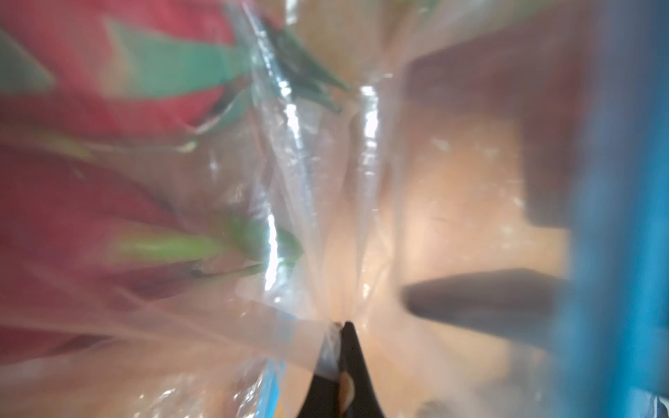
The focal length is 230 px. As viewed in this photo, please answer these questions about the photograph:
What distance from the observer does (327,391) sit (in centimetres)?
6.3

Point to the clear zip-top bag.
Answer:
[297,202]

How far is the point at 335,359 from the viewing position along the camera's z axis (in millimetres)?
74

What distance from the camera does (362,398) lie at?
6.0 cm

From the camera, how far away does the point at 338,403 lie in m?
0.062

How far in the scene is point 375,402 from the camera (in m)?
0.060
